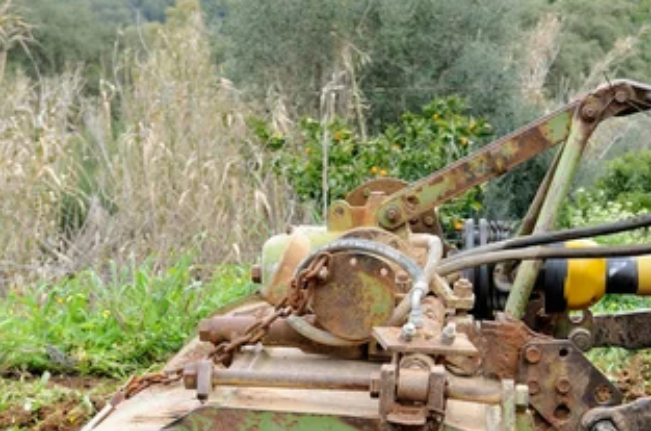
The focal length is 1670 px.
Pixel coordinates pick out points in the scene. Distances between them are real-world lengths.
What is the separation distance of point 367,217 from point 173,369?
0.91 metres

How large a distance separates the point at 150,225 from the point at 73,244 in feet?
1.88

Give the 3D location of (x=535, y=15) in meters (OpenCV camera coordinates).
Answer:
(2.60, -2.47, 20.69)

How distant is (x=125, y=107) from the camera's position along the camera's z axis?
515 inches

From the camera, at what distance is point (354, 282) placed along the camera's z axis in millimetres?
4588

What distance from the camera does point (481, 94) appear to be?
15989 mm

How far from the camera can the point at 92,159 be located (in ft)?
46.9

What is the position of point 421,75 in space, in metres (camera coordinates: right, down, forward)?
(0.94, -1.37, 16.46)

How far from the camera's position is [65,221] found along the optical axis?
12.6m

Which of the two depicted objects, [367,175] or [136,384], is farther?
[367,175]

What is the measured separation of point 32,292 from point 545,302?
489cm

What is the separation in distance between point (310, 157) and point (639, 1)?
1503 centimetres

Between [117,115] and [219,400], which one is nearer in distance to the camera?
[219,400]

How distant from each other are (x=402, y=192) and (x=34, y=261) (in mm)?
6355

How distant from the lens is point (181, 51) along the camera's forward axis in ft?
44.9

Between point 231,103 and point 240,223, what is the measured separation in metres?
2.15

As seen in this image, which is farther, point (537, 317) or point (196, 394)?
point (537, 317)

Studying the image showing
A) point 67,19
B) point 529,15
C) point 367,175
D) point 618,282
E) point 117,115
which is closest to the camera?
point 618,282

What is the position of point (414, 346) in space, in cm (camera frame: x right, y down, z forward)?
(22, 33, 418)

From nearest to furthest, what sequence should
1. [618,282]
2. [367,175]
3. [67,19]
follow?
1. [618,282]
2. [367,175]
3. [67,19]

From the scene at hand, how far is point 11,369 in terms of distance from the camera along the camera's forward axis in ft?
26.2

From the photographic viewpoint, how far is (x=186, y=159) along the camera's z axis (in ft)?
40.0

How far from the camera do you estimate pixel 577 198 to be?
12994 millimetres
